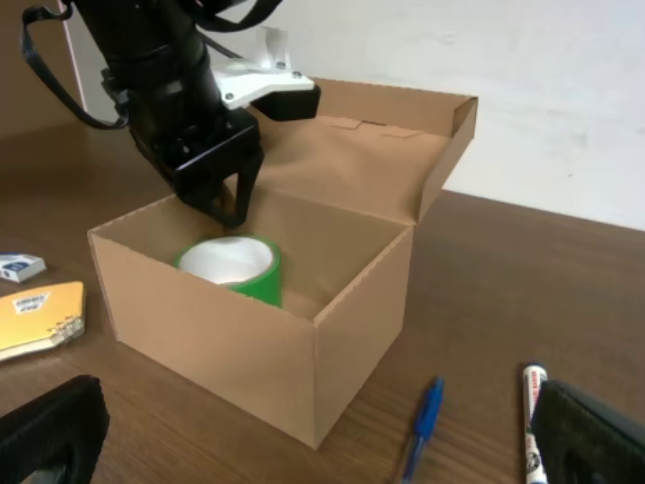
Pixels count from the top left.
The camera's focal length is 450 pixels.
How far is the tape roll located at 237,262 from the end effector fingertips? I need it in cm. No need to be exact. Leave out the unit. 29
What distance along the pointing axis separates the jaws from the blue pen located at 425,422? I need it in cm. No need to be exact. Leave out the unit. 14
Which way, and how far, should the hand shift sideways to be centered on the blue pen located at 425,422? I need it in cm. No need to be exact. Leave out the unit. Positive means right. +7
How far from the tips of my gripper is the box located at 360,161? I need it in cm. No need to be exact. Leave out the unit. 33
Estimate the left/right move needed to align the gripper with the yellow spiral notepad located at 28,320. I need it in cm. No need to be exact. Leave out the unit. Count right as positive. -24
If we only count the gripper's forward direction, how far is the yellow spiral notepad located at 28,320 from the fingertips? I need it in cm. No need to be exact. Leave out the unit. 23
